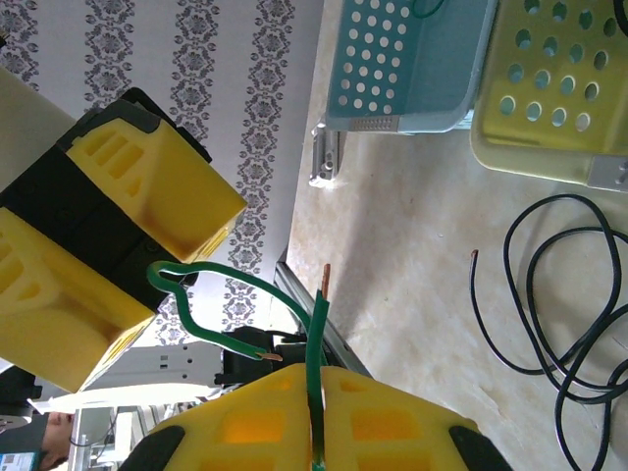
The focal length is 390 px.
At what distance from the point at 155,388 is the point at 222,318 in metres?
0.378

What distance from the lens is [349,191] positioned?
1.655 ft

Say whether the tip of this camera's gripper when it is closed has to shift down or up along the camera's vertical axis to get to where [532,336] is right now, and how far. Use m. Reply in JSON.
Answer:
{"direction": "down", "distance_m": 0.023}

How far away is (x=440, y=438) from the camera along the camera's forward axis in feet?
0.198

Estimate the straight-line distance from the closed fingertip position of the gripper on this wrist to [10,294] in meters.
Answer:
0.078

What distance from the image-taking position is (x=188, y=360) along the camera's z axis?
0.463 meters

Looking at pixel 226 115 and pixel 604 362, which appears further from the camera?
pixel 226 115

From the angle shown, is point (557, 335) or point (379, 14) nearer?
point (557, 335)

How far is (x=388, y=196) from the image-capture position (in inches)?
16.22

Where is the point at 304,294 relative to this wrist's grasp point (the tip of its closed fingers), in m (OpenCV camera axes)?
(-0.017, 0.058, 0.561)

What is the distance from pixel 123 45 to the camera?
25.01 inches

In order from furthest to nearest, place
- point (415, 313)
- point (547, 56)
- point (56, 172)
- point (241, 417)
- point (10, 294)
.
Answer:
point (415, 313) → point (547, 56) → point (56, 172) → point (10, 294) → point (241, 417)

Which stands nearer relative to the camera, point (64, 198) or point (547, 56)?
point (64, 198)

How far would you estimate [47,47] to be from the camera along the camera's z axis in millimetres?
606

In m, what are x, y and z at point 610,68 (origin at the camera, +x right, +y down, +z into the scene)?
(0.147, -0.085, 0.189)

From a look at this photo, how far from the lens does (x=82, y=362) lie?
96 millimetres

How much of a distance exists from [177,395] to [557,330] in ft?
1.326

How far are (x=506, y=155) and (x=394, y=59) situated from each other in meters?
0.246

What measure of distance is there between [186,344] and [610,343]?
42.3 cm

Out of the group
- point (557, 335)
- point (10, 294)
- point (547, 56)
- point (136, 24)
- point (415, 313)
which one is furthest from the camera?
point (136, 24)

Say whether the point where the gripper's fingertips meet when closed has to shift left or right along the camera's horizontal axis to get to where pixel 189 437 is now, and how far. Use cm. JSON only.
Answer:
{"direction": "left", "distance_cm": 2.0}

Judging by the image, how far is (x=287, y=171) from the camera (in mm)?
775

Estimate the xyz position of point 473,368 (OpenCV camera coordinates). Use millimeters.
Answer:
(117, 94, 281)

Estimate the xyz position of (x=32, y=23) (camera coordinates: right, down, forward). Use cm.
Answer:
(-43.6, -33.6, 59.3)

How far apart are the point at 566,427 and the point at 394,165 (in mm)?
269

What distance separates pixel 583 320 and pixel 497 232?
0.265 ft

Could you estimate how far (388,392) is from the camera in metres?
0.076
